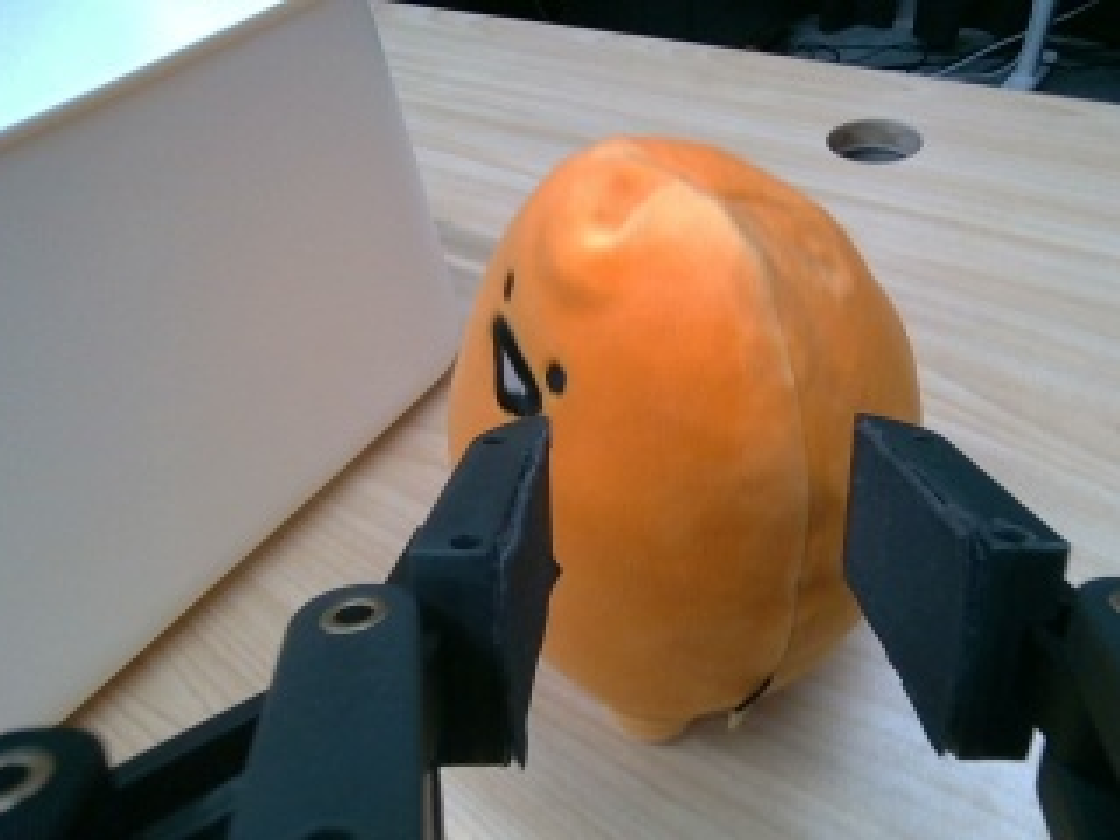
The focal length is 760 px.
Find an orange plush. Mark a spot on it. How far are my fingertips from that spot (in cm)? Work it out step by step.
Where the fingertips would meet: pixel (695, 478), depth: about 11.2 cm
Orange plush: pixel (684, 327), depth: about 13.1 cm
Ahead = object depth - fingertip depth = 13.1 - 11.2 = 1.9 cm
Right of the fingertips: about 0.0 cm
Down from the fingertips: about -2.5 cm
Distance = sqrt(ahead^2 + right^2 + down^2) = sqrt(1.9^2 + 0.0^2 + (-2.5)^2) = 3.1 cm
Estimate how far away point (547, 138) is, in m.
0.450
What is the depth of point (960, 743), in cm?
7.7
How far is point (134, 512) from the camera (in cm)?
20.5
